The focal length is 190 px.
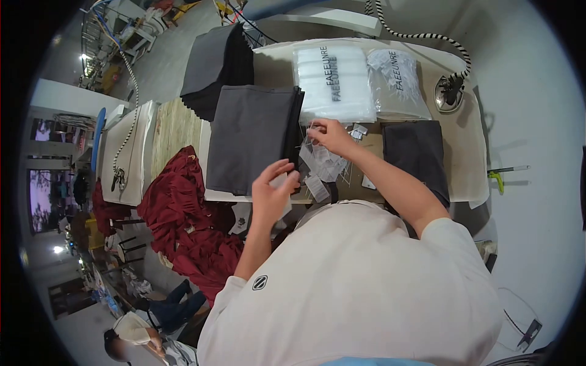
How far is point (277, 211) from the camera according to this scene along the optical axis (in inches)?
14.69

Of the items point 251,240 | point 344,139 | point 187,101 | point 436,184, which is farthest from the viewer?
point 187,101

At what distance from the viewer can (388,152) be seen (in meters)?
0.643

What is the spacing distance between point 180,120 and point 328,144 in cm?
102.4

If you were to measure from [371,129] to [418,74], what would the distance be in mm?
393

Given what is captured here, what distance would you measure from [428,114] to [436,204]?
444 millimetres

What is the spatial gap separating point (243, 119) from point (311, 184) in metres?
0.342

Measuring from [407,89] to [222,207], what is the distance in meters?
1.077

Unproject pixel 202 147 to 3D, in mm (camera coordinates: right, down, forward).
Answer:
(-531, -204, 831)

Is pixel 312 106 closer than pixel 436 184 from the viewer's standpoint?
No

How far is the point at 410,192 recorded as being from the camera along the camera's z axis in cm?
37.6

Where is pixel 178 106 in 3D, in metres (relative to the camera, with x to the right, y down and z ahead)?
(-0.850, -0.534, 0.942)

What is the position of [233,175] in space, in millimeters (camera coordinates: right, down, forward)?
(-221, -36, 532)

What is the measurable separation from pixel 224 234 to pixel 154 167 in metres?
0.735

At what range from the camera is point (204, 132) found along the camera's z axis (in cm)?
81.7

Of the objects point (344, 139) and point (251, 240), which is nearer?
point (251, 240)

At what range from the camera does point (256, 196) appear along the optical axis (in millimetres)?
375

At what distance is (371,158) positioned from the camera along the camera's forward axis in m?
0.419

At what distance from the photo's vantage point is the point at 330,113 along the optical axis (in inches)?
26.35

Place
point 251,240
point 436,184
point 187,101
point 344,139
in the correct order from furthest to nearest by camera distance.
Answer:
point 187,101
point 436,184
point 344,139
point 251,240

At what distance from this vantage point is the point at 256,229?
373mm

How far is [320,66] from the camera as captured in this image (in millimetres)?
694
